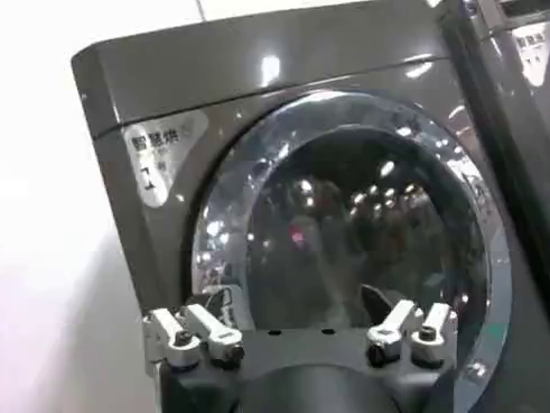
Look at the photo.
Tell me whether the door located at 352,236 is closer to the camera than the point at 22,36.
Yes
